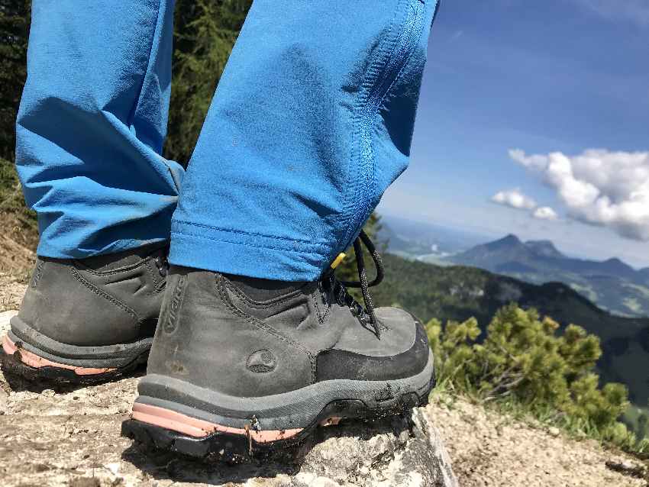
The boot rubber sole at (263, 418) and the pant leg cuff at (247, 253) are 14cm apart.
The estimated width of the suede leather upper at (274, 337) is 9cm.
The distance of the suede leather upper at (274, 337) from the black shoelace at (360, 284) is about 15cm.
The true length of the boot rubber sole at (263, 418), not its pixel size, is 26cm.
